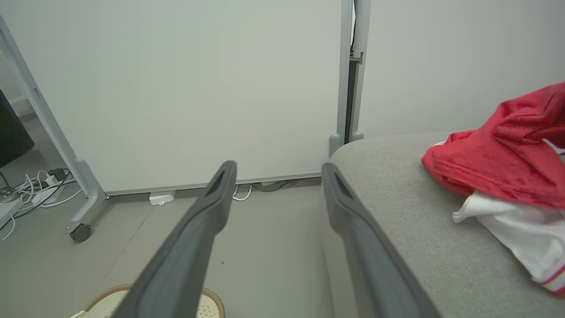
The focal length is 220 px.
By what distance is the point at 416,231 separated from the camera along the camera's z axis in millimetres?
250

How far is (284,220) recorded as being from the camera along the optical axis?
2.459ft

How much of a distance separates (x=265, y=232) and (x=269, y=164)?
0.242m

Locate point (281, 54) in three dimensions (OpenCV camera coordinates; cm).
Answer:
(0.5, -30.3, 62.0)

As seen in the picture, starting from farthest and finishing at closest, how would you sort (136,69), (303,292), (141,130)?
(141,130) > (136,69) > (303,292)

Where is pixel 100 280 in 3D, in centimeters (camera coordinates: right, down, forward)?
(-52.8, 35.8, 60.8)

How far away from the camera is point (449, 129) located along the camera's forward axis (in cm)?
74.9

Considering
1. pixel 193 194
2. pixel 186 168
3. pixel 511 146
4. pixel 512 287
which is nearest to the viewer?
pixel 512 287

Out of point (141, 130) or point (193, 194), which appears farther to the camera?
point (193, 194)

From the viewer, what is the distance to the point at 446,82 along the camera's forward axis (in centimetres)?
66.4

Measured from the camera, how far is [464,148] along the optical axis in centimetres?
24.6

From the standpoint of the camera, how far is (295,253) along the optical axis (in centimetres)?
63.7

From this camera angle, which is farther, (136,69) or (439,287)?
(136,69)

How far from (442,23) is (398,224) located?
637 mm

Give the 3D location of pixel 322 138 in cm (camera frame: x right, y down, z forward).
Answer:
(14.8, -6.9, 76.5)

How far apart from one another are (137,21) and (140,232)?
2.216 feet

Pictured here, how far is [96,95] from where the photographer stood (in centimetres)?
66.2

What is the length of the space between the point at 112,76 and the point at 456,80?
3.503 feet

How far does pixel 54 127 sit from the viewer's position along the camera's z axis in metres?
0.712

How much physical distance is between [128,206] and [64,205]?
1.135ft

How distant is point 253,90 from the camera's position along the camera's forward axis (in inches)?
26.40

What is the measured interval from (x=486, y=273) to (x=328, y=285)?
0.422 metres

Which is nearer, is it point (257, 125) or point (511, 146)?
point (511, 146)
